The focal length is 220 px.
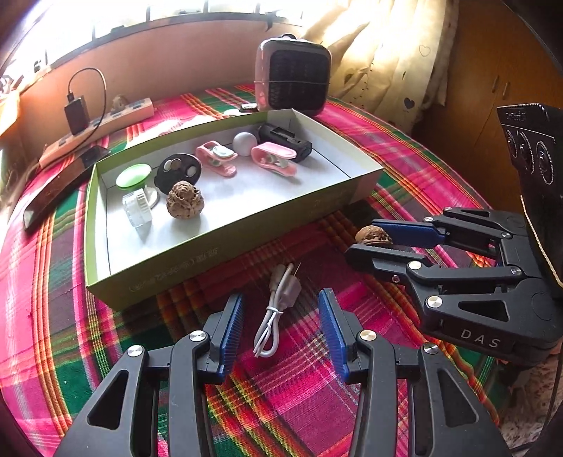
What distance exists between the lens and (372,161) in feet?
0.599

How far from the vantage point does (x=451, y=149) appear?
67.2 cm

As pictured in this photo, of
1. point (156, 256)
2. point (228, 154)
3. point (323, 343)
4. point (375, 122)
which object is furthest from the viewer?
point (375, 122)

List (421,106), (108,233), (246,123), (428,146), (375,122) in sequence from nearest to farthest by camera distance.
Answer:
(108,233)
(246,123)
(375,122)
(421,106)
(428,146)

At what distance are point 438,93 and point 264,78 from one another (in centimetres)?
88.5

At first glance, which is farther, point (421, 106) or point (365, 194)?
point (421, 106)

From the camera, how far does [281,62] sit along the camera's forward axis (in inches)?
8.89

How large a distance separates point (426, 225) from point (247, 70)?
1.871 feet

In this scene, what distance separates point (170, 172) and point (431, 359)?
21.1cm

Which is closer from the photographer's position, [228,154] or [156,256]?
[156,256]

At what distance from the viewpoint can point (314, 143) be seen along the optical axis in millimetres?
237

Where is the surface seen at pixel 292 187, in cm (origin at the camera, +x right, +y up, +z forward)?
(1.0, 4.7, 19.3)

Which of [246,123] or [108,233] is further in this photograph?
[246,123]

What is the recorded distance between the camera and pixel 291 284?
0.122 m

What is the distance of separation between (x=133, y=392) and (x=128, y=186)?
0.471ft

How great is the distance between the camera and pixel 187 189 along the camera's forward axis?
14.0cm

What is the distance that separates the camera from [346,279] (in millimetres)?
144

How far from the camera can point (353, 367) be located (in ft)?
0.211

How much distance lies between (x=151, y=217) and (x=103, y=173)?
93 mm

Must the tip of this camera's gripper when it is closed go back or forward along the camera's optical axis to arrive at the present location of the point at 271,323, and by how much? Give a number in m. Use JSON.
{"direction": "back", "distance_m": 0.020}

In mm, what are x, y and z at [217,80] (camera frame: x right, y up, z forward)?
(-163, 403, 426)

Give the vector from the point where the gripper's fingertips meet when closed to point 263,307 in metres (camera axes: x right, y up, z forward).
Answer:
(-0.010, -0.006, -0.005)

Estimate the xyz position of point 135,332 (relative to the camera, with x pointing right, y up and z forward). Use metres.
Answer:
(-0.089, -0.057, 0.102)

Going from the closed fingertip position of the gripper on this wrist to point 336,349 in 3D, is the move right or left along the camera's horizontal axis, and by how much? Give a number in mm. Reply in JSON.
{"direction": "right", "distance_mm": 23}

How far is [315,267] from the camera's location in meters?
0.147

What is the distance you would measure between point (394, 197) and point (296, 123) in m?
0.147

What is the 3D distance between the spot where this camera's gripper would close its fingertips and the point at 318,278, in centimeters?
2.9
